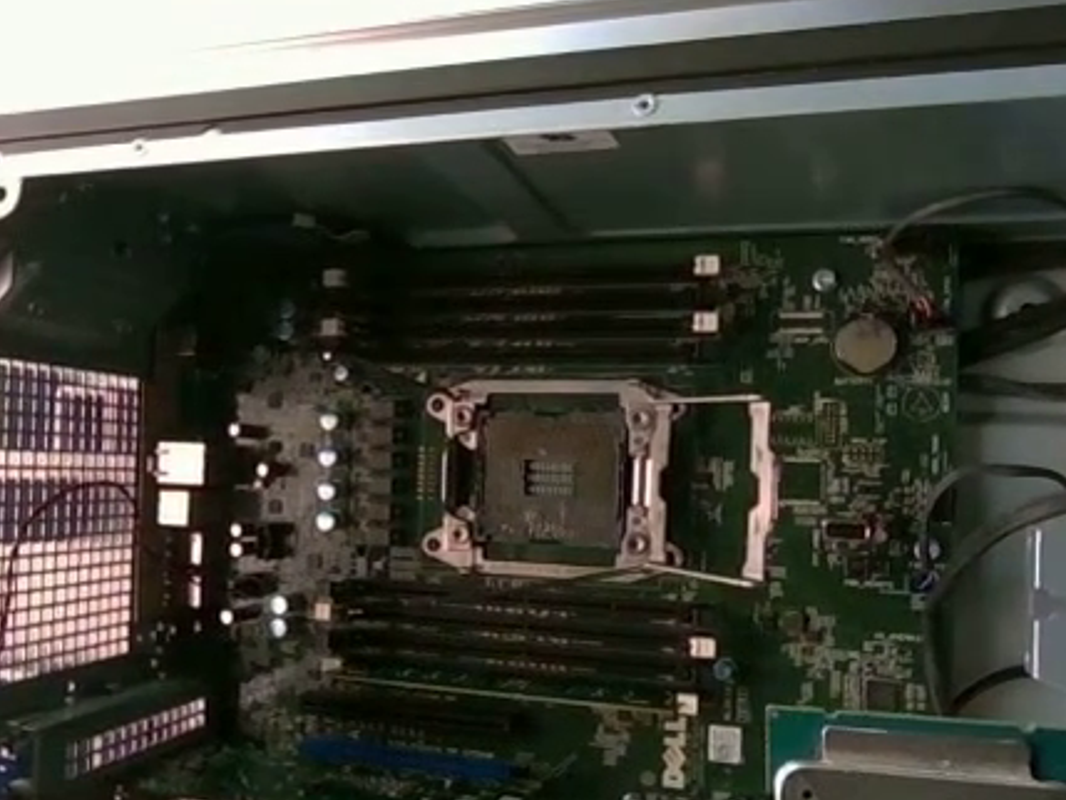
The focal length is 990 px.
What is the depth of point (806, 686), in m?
0.37
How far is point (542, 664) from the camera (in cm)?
39.5
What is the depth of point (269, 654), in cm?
43.6
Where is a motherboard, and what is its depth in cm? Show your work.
Position in the image: (580, 508)
Edge pixels: (219, 630), (920, 618)
Size in pixels = sqrt((920 - 219)**2 + (630 - 618)**2) = 701 px
True size ~ 29.1 cm
Distance from the camera = focal length * true size / size in pixels = 990 * 29.1 / 701 = 41.1 cm
